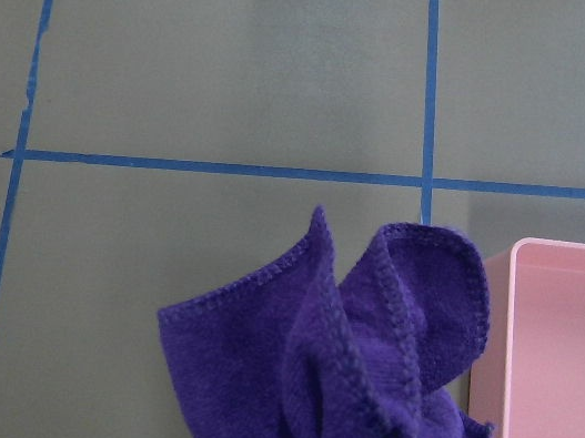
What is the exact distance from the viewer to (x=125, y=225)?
496 millimetres

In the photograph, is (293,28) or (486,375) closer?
(486,375)

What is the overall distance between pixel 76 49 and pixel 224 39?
15.3 cm

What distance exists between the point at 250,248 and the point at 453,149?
222 millimetres

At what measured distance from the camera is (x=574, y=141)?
0.50m

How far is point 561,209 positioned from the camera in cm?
49.4

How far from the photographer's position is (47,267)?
19.34 inches

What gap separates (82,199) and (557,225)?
46.0 centimetres

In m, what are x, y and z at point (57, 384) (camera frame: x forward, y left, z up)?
(0.476, 0.216, -0.152)

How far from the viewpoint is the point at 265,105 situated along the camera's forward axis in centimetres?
51.1

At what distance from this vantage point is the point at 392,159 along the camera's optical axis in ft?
1.65

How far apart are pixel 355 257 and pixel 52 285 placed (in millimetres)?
289

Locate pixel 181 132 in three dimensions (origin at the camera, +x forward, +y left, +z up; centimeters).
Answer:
(50.8, 11.1, 8.6)

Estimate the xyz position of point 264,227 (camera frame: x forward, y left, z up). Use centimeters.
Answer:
(49.5, 2.7, -0.8)

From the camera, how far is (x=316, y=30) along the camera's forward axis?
1.712 feet

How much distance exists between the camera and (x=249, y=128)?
0.51 metres

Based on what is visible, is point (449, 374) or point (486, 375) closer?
point (449, 374)

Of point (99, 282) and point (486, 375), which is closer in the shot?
point (486, 375)

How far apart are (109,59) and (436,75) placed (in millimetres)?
334

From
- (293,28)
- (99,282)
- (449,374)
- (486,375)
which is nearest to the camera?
(449,374)

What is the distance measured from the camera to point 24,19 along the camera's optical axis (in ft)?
1.73

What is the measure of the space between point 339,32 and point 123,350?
377 mm

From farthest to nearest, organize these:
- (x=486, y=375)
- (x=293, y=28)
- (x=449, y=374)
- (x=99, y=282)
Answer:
1. (x=293, y=28)
2. (x=99, y=282)
3. (x=486, y=375)
4. (x=449, y=374)
